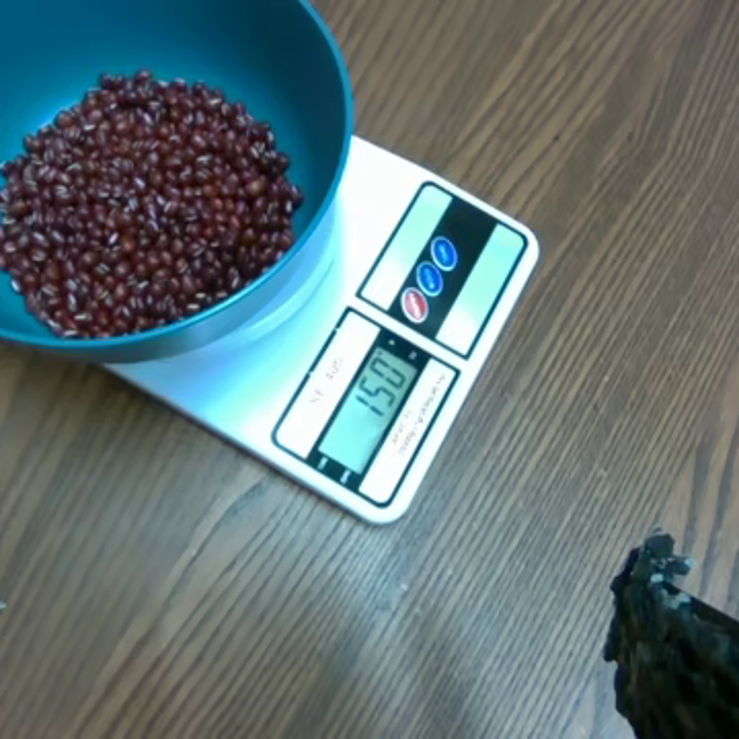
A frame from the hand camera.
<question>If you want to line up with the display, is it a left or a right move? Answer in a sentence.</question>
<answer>In the photo, the display is found to the right of the gripper.</answer>
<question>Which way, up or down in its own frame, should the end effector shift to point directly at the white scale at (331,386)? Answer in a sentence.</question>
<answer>To aim directly at the white scale at (331,386), the end effector must shift, in its own frame, down.</answer>
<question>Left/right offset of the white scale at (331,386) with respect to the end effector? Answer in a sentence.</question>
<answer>The left-right offset of the white scale with respect to the end effector is 1.1 centimetres to the right.</answer>
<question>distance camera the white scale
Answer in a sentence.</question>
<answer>Seen from the camera, the white scale lies at a depth of 27.7 centimetres.</answer>
